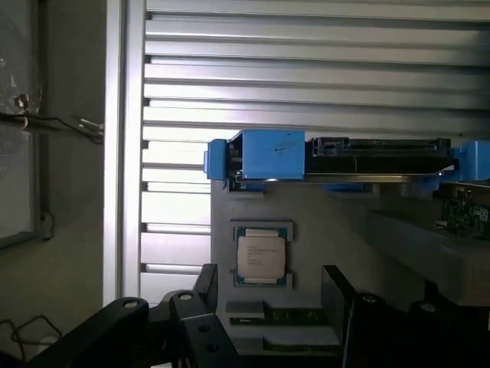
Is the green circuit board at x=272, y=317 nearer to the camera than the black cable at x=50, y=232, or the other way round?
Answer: the green circuit board
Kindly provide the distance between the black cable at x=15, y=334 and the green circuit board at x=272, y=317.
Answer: 1349mm
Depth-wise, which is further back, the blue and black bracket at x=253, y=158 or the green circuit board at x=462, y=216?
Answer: the green circuit board
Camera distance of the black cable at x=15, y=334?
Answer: 1156mm
